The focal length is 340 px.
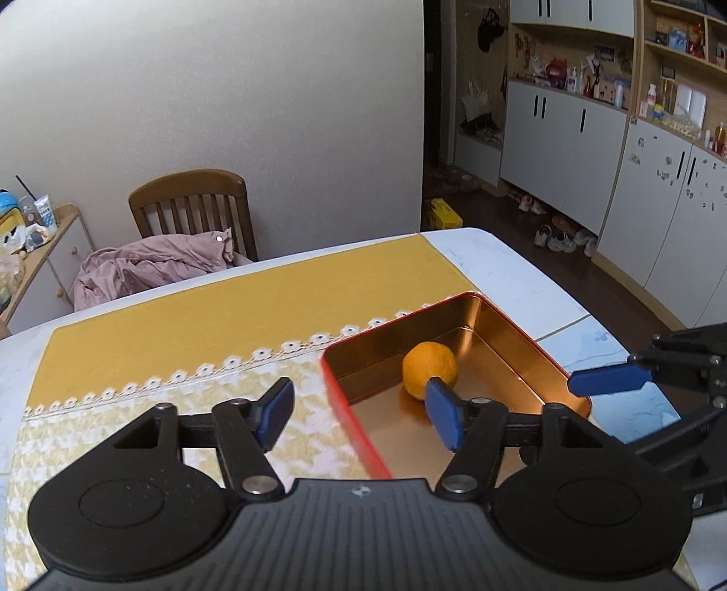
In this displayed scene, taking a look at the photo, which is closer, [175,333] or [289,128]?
[175,333]

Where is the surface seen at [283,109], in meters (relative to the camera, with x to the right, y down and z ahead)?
(-0.247, -0.620, 0.942)

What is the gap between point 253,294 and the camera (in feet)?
1.489

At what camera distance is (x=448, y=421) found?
0.110 m

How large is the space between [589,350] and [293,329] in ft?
1.220

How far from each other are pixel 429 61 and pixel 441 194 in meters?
1.224

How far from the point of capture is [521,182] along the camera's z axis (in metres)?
2.166

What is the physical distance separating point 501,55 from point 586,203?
1482 mm

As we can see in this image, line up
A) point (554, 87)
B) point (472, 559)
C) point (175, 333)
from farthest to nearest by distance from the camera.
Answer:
point (554, 87), point (175, 333), point (472, 559)

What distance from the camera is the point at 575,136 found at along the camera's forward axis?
1.568m

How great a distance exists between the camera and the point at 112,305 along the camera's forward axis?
449 millimetres

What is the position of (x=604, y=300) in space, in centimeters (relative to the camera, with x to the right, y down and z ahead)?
(131.8, -2.1, 149.8)

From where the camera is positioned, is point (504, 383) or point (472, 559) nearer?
point (472, 559)

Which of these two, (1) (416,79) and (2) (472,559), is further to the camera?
(1) (416,79)

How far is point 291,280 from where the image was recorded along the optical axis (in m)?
0.475

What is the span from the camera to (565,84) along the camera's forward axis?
169.2 cm

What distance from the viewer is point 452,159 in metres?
2.822

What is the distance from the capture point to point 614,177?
1.419m

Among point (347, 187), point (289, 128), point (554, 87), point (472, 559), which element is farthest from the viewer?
point (554, 87)

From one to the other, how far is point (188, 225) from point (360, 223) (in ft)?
2.129

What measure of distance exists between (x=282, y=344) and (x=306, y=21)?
100.1 centimetres

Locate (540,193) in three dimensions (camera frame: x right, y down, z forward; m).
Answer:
(1.239, -0.760, 2.020)

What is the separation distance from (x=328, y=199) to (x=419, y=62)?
2.027ft
